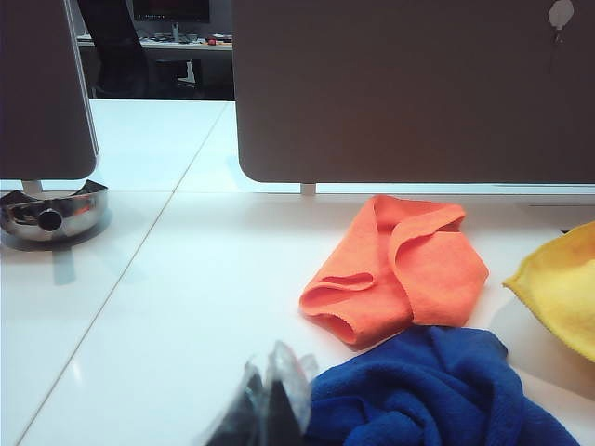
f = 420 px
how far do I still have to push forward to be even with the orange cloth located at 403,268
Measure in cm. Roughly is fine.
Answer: The remaining forward travel before the fingers are even with the orange cloth located at 403,268 is 27 cm.
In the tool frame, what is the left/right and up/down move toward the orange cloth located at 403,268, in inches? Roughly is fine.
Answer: The sideways and vertical offset from the gripper's axis to the orange cloth located at 403,268 is 4 in right and 6 in down.
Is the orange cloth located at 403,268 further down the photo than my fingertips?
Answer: No.
